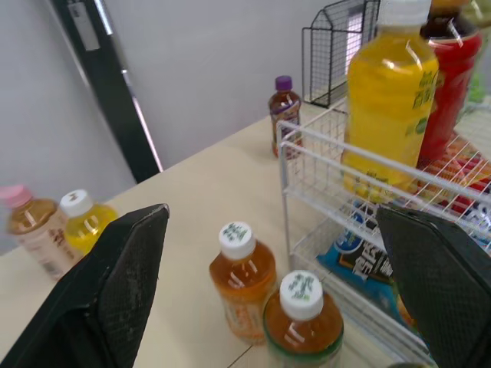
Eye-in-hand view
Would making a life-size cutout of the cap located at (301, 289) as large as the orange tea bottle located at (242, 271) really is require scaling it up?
yes
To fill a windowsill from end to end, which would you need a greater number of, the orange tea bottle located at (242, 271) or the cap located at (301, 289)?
the cap
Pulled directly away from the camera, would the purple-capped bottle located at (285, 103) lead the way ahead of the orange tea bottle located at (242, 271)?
yes
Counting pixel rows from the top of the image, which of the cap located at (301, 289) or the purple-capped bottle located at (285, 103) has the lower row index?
the purple-capped bottle
